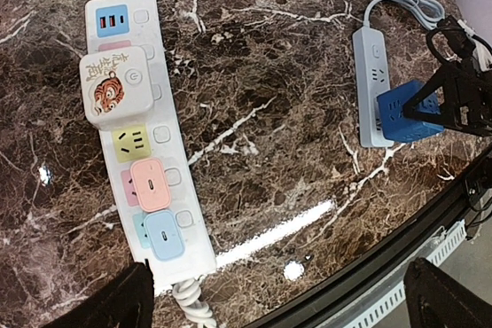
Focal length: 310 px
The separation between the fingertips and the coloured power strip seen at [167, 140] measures 0.22 m.
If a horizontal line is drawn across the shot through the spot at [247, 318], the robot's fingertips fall above it.
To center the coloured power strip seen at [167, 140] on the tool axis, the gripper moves 0.11 m to the left and 0.04 m down.
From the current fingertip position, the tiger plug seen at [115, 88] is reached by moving 0.13 m to the left, 0.02 m up and 0.14 m forward.
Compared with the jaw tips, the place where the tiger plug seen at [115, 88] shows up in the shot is higher.
